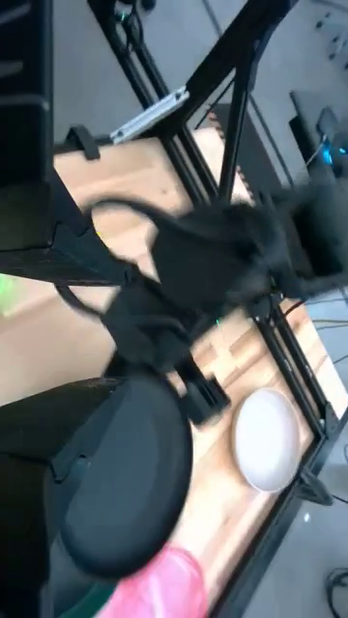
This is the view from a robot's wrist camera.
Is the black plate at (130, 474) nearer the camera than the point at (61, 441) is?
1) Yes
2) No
2) No
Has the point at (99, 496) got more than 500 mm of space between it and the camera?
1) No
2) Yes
1) No
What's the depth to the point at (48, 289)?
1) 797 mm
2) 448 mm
2) 448 mm
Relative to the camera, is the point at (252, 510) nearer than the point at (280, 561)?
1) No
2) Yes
2) Yes
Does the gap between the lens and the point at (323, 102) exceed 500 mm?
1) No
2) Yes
2) Yes
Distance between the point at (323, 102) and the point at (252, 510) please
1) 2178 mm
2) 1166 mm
2) 1166 mm
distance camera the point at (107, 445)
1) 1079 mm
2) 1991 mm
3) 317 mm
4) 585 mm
3) 317 mm
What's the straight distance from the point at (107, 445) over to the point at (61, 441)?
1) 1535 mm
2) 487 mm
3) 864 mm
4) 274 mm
4) 274 mm
